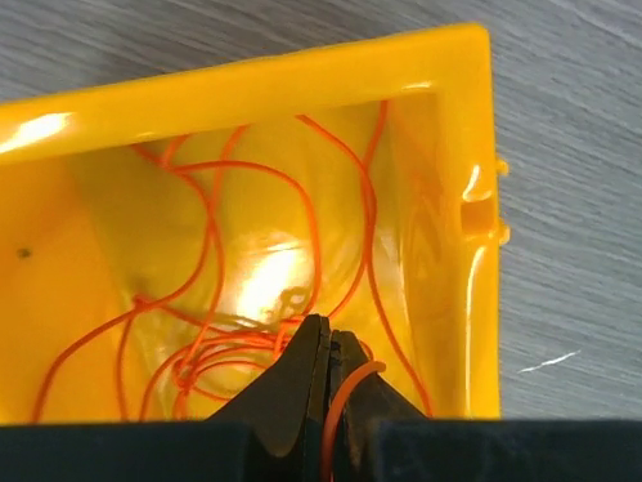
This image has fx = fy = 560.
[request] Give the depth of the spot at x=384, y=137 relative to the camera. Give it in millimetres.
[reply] 175 mm.
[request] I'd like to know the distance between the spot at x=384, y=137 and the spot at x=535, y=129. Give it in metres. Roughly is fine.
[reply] 0.05 m.
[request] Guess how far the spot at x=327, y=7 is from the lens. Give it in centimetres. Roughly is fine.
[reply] 16 cm.
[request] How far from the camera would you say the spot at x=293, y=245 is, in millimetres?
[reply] 187 mm.
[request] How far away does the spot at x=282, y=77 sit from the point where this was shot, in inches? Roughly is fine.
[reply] 4 in.
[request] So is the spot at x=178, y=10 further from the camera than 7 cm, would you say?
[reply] Yes.
